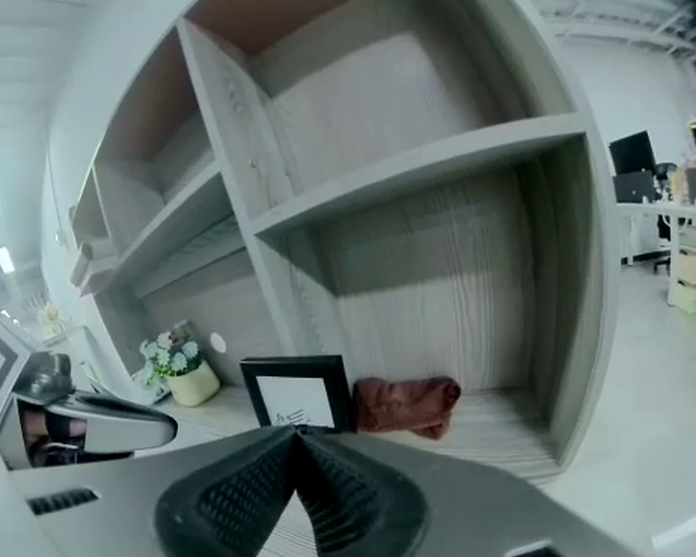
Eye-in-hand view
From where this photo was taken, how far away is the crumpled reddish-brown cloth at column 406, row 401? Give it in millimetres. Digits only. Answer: 271
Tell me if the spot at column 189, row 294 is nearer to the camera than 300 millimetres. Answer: No.
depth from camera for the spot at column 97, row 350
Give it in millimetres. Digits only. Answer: 927
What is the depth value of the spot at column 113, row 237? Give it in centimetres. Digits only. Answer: 26.6
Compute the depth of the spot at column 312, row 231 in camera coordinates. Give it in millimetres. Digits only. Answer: 294
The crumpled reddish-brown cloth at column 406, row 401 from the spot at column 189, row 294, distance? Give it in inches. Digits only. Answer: 18.7
